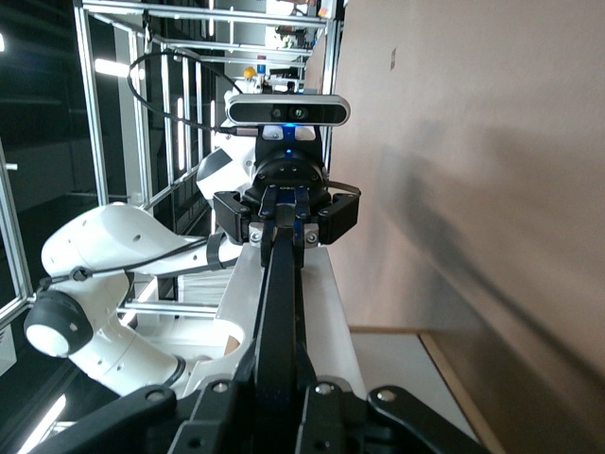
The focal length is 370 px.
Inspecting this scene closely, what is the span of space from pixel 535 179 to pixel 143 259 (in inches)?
17.68

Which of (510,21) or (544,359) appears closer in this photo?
(544,359)

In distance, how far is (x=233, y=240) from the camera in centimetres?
30.5

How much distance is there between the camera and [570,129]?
0.205 meters

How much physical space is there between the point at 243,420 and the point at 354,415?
0.115ft

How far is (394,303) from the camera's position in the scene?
50.4cm

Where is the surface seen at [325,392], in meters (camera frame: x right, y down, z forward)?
(0.007, 0.052, 0.115)

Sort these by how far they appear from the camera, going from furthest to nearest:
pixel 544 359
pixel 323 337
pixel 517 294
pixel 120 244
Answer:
1. pixel 120 244
2. pixel 517 294
3. pixel 544 359
4. pixel 323 337

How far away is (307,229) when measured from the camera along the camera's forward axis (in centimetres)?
26.0

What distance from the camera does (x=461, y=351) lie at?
314mm

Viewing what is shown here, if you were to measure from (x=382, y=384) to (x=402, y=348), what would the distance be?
0.202ft

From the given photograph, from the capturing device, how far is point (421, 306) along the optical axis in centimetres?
40.8

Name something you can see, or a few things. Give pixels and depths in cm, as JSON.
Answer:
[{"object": "handle", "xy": [277, 311], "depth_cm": 16.3}]

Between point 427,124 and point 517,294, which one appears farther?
point 427,124

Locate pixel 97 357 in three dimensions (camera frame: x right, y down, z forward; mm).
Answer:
(-323, 202, 565)

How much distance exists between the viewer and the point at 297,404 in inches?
4.93

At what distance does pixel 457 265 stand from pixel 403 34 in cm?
36.7

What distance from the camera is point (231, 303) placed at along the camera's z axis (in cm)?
21.9
